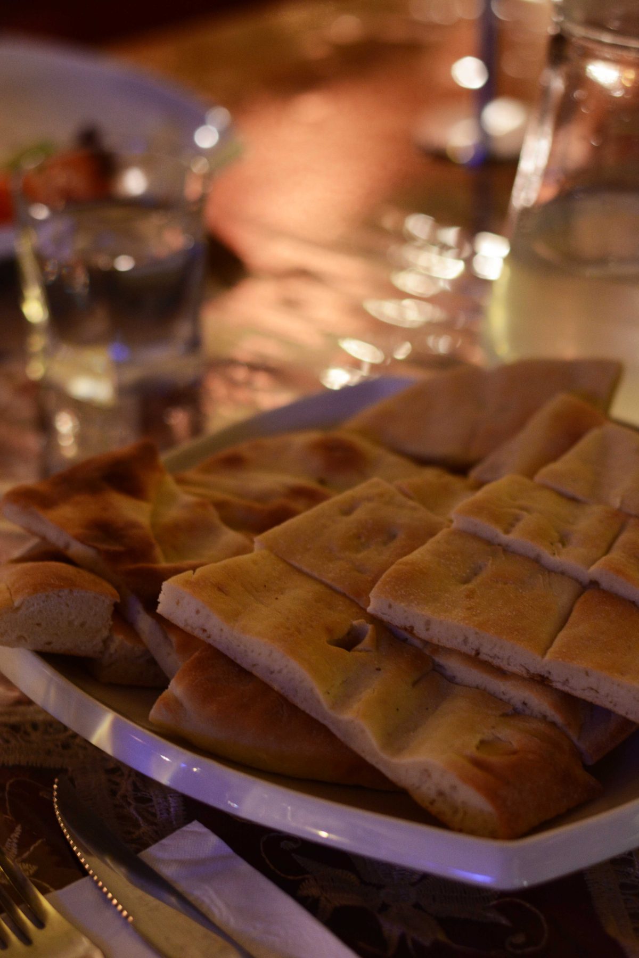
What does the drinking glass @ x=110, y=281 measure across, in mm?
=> Maybe 67 mm.
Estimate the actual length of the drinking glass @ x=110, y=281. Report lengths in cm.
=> Maybe 11.0 cm.
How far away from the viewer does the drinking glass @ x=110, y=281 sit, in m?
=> Roughly 0.564 m.
